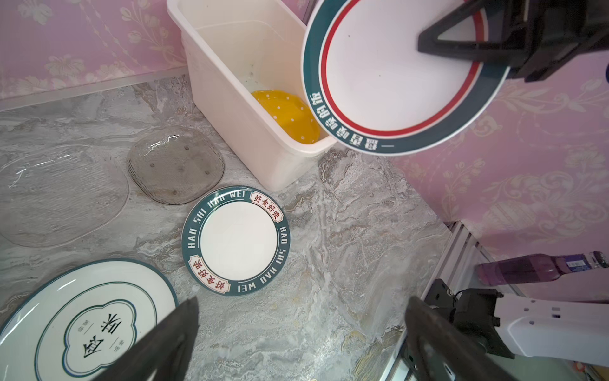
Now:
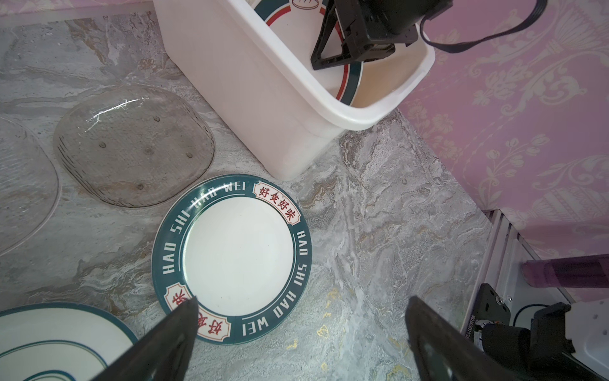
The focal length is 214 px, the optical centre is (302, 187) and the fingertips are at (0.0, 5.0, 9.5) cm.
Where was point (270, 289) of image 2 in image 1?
[258, 265]
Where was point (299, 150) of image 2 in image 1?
[280, 170]
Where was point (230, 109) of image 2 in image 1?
[235, 142]
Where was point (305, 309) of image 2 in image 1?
[284, 282]
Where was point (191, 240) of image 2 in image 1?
[206, 228]
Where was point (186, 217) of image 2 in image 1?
[203, 213]
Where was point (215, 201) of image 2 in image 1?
[223, 203]
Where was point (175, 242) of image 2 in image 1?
[196, 228]
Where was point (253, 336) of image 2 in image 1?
[245, 293]
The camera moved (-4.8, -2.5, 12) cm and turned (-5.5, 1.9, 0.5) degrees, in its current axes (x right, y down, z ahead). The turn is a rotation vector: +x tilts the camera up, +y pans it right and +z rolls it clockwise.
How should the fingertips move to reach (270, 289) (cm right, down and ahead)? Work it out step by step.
Match in image 1: (258, 265)
Lens distortion: small
With the camera's turn undone = (258, 265) rotated by (5.5, -1.9, -0.5) degrees = (253, 243)
Disparity in y = 243 - 289 = -46 px
Pixels from centre = 243 - 187 = 56 px
Depth = (focal length * move down - pixels from centre * move ahead) / disparity = (214 * (-2.5) - 56 * 12) / (-46) = (-535 - 672) / (-46) = -1207 / (-46) = 26.2 cm
Right of the camera ~ -3.9 cm
Down from the camera ~ 11.8 cm
From the fingertips = (right, down, depth) - fingertips = (-3.9, 11.8, 26.2) - (0.0, 5.0, 9.5) = (-3.9, 6.8, 16.7) cm
If I closed now, would that point be between the fingertips? no
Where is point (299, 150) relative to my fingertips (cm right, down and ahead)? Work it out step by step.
Match in image 1: (280, 170)
Lens distortion: small
With the camera's turn undone = (280, 170) rotated by (5.5, -1.9, -0.5) degrees = (272, 149)
Disparity in x = 272 - 299 = -27 px
Pixels from centre = 272 - 302 = -30 px
Depth = (focal length * move right - pixels from centre * move ahead) / disparity = (214 * (-4.8) - (-30) * 12) / (-27) = (-1027.2 - (-360)) / (-27) = -667.2 / (-27) = 24.7 cm
Right of the camera ~ -0.3 cm
Down from the camera ~ -4.0 cm
From the fingertips = (right, down, depth) - fingertips = (-0.3, -4.0, 24.7) - (0.0, 5.0, 9.5) = (-0.3, -9.0, 15.2) cm
If I closed now, would that point be between the fingertips? no
